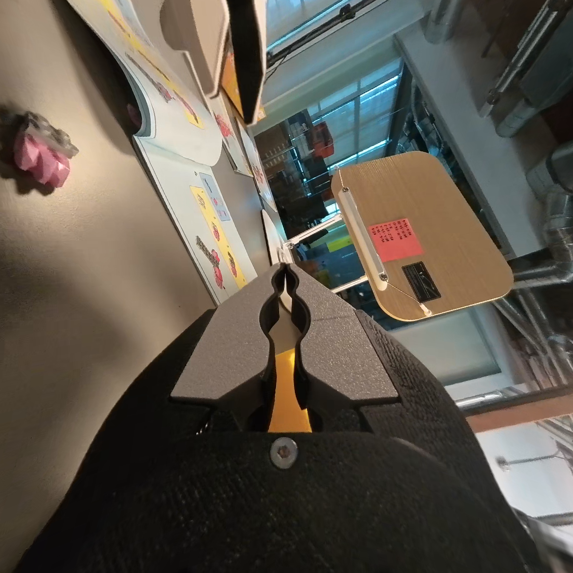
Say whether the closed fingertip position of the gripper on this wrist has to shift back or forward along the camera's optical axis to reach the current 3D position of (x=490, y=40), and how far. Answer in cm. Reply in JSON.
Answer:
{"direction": "forward", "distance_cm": 221.2}

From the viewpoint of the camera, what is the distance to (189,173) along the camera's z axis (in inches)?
9.23

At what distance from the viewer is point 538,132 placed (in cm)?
236.5

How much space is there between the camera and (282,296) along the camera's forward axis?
0.39 m

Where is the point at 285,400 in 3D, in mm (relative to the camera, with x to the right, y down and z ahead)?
(-1, 81, 169)

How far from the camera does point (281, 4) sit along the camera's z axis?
8.438 ft

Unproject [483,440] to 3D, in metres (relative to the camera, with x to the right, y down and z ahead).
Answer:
(3.077, 2.401, 3.759)

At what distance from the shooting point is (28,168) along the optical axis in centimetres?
9.7

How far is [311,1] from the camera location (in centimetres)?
263.5

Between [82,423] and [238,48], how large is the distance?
184 millimetres

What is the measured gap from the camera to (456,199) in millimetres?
470

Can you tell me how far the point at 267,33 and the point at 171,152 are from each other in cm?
379.0

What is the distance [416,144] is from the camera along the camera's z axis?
13.021ft

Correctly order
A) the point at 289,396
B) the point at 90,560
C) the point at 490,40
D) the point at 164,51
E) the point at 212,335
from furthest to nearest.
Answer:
the point at 490,40, the point at 164,51, the point at 289,396, the point at 212,335, the point at 90,560

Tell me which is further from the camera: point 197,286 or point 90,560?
point 197,286

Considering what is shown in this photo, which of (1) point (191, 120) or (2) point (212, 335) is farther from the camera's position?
(1) point (191, 120)

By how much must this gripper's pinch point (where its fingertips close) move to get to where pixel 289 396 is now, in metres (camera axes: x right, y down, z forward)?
(0.003, 0.091, 0.015)

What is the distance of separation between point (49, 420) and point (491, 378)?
4.57 meters

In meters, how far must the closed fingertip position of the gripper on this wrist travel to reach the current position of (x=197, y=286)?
0.07

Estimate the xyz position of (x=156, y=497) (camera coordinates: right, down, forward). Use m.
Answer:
(-0.024, 0.039, 0.044)

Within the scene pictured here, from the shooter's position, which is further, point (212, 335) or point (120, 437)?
point (212, 335)

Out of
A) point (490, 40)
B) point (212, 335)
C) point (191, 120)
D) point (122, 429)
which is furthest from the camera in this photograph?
point (490, 40)

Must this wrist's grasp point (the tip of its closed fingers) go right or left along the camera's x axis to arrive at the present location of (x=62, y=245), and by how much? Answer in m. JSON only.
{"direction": "left", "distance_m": 0.094}

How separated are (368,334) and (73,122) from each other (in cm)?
18.1

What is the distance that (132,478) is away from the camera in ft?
0.15

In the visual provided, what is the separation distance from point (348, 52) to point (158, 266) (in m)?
3.92

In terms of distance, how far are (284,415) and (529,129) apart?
3675mm
